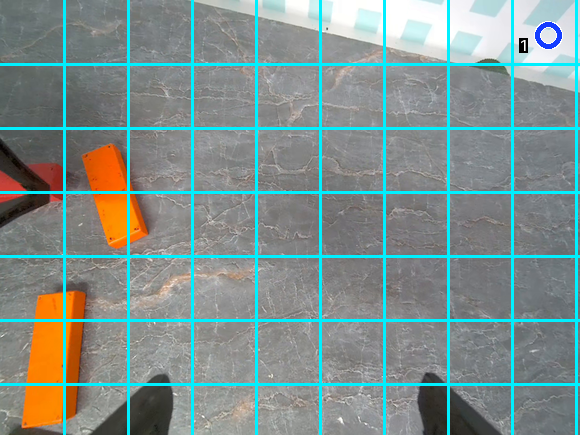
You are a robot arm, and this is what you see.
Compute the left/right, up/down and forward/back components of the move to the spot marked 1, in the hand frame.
The move is 28.4 cm to the right, 14.2 cm up and 31.6 cm forward.

